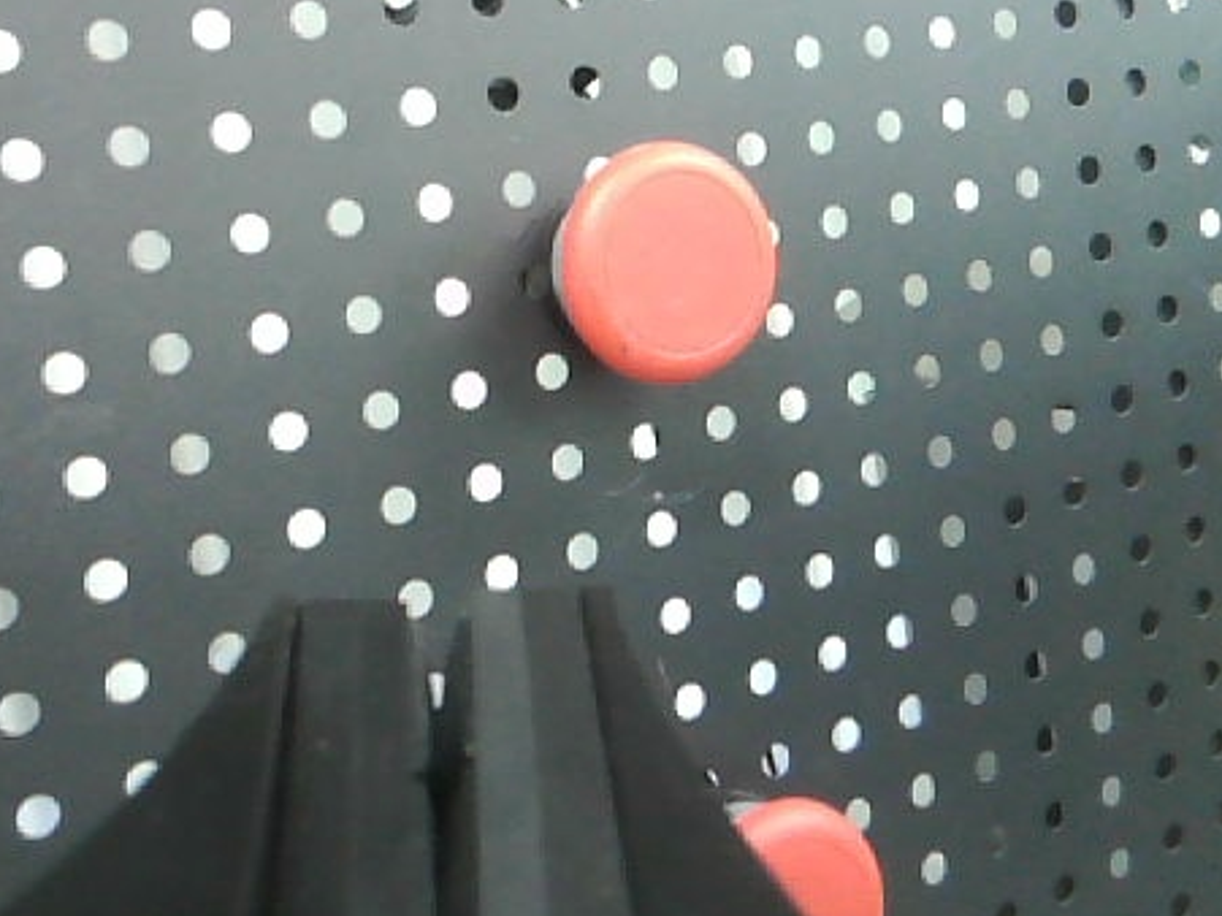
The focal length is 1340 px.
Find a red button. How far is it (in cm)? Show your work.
Location: (662, 261)
Endpoints: (586, 182), (747, 343)
Size in the image = √((747 - 586)² + (343 - 182)²) = 228 px
True size ≈ 3.8 cm
Depth = focal length × true size / size in the image = 1340 × 3.8 / 228 = 22.3 cm
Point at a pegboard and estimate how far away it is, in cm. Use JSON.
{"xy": [131, 112], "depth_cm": 20.3}
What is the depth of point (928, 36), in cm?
26.0
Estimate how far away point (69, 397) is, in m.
0.20
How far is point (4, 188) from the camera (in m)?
0.20
